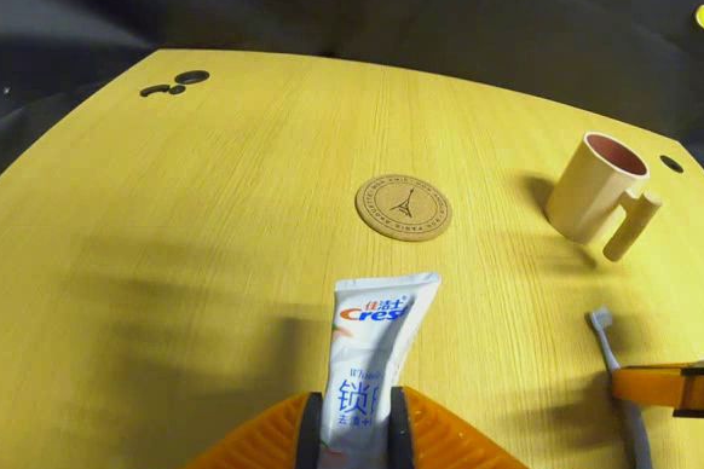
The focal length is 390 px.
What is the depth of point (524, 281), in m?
0.310
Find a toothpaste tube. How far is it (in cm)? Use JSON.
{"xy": [379, 305], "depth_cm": 14.7}
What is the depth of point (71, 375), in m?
0.187
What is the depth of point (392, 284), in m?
0.152
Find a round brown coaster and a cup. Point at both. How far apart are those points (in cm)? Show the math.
Round brown coaster: pixel (400, 206), depth: about 35.3 cm
Cup: pixel (605, 175), depth: about 30.1 cm
Difference in the image plane: about 18.8 cm
Depth difference = 35.3 - 30.1 = 5.2 cm
Total distance = sqrt(difference in the image plane^2 + depth difference^2) = sqrt(18.8^2 + 5.2^2) = 19.5 cm
